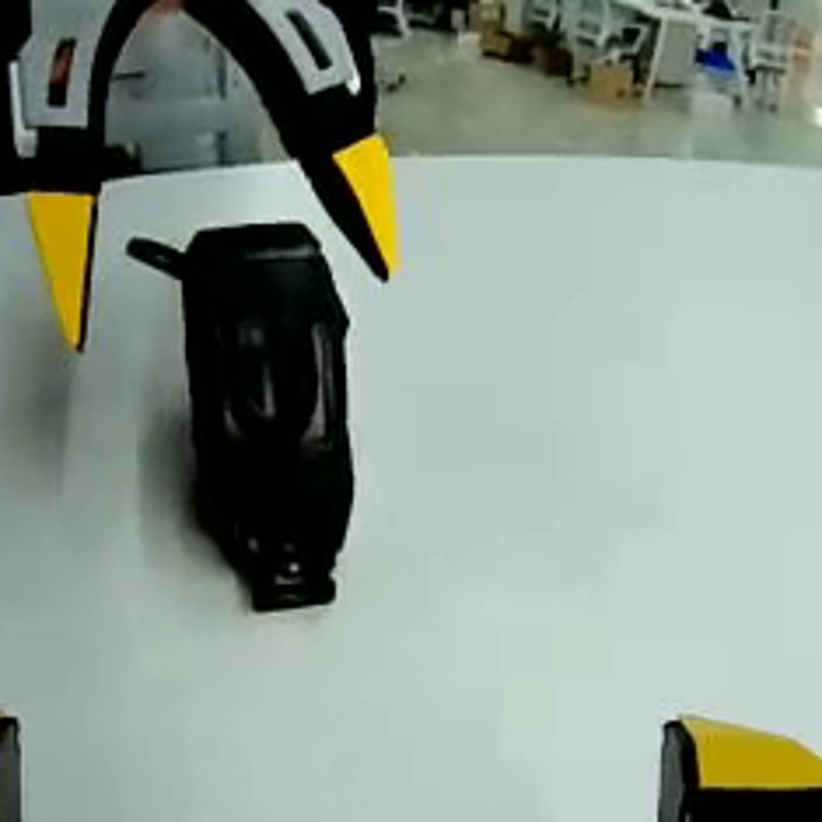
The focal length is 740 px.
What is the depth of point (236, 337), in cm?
19.2
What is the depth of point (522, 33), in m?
4.564
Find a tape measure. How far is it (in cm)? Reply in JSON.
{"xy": [271, 362], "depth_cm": 19.2}
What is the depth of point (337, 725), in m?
0.164
